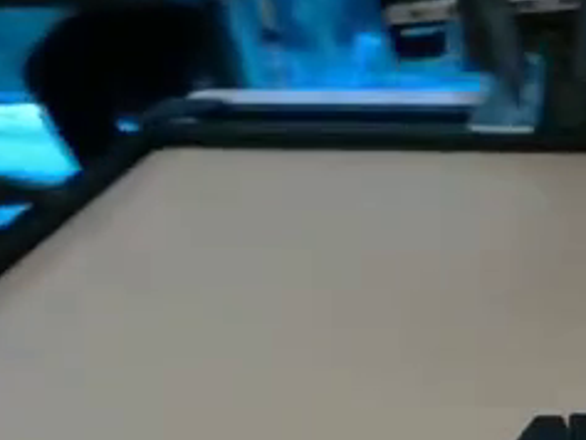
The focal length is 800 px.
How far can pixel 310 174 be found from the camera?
26.49 inches

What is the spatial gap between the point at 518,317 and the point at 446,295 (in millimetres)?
50

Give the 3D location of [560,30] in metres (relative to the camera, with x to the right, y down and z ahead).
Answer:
(0.140, -0.101, 0.415)

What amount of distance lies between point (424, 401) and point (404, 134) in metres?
0.35

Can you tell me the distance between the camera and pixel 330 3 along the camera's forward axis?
3255 millimetres

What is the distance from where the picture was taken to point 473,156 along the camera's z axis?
26.22 inches

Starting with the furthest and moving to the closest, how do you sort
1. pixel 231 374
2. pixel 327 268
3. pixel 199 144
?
pixel 199 144
pixel 327 268
pixel 231 374

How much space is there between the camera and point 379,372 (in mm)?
417

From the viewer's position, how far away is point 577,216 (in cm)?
54.4

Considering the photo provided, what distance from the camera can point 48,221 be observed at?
0.64 meters

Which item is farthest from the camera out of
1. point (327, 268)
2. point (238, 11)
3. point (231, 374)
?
point (238, 11)

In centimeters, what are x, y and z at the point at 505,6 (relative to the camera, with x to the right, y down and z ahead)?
(11.0, -11.2, 41.6)

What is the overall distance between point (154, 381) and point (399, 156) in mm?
322

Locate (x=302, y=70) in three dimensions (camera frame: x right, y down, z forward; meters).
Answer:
(0.049, -0.516, 2.928)

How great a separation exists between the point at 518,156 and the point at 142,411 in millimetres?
381

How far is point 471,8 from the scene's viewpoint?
0.43 meters

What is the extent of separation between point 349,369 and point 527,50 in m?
0.20

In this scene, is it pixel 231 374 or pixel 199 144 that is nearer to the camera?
pixel 231 374

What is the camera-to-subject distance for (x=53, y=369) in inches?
18.42

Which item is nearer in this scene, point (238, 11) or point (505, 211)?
point (505, 211)

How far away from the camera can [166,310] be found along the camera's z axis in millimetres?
509

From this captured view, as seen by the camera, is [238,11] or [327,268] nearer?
[327,268]

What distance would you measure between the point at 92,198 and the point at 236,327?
0.24 m
